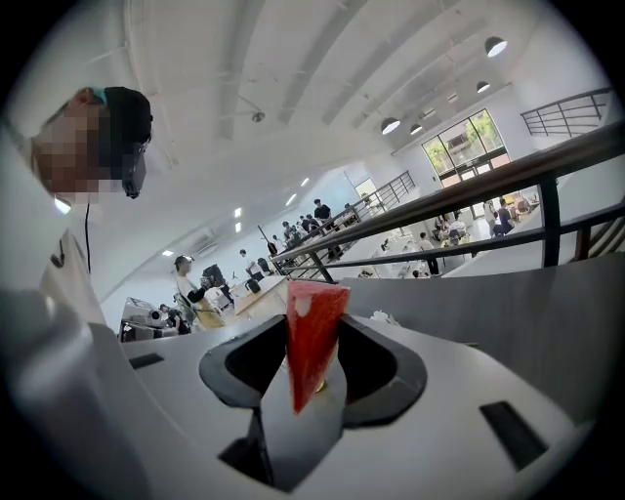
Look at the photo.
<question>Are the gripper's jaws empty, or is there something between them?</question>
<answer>They aren't empty; a red, wedge-shaped object is between them.</answer>
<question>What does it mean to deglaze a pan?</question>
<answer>Adding liquid to loosen the browned bits</answer>
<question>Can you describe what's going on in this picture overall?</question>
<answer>A fisheye view shows a gripper with a red wedge-shaped piece in a large, bright white hall with dark metal railings. A person in a dark cap with a blurred-out face is close by on the left. Many other people are standing or working around tables in the background, and a tall window shows greenery outside.</answer>
<question>Could you check which is nearer to the camera, the spot at pixel column 421, row 329 or the spot at pixel column 319, row 310?</question>
<answer>The spot at pixel column 319, row 310 is in front.</answer>
<question>What's the range from the camera to the slice at column 312, row 337 (inches)?</question>
<answer>The camera is 3.2 in from the slice at column 312, row 337.</answer>
